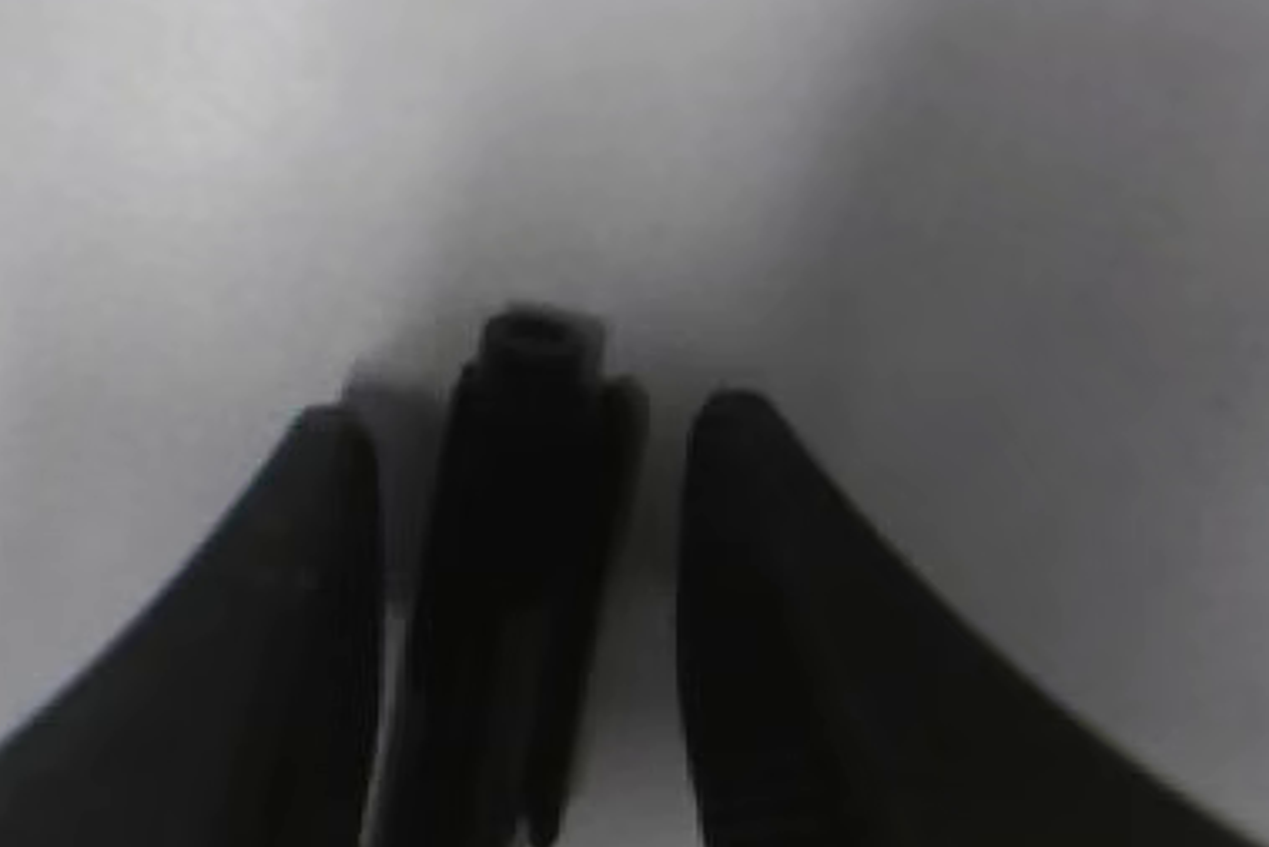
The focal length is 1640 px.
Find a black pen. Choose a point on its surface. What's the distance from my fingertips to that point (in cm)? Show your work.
Where the fingertips would meet: at (533, 526), depth: about 12.1 cm
Black pen: at (537, 453), depth: about 11.4 cm
Ahead = object depth - fingertip depth = 11.4 - 12.1 = -0.7 cm
Right of the fingertips: about 0.0 cm
Down from the fingertips: about -0.7 cm
Distance = sqrt(ahead^2 + right^2 + down^2) = sqrt((-0.7)^2 + 0.0^2 + (-0.7)^2) = 1.0 cm
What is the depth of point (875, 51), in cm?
10.9
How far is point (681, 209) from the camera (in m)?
0.113
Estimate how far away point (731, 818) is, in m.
0.101
